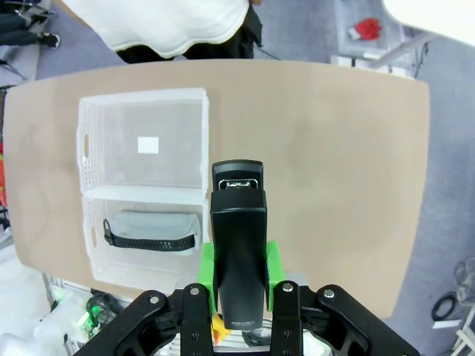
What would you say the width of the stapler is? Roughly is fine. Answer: Roughly 25 mm
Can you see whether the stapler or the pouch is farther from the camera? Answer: The pouch
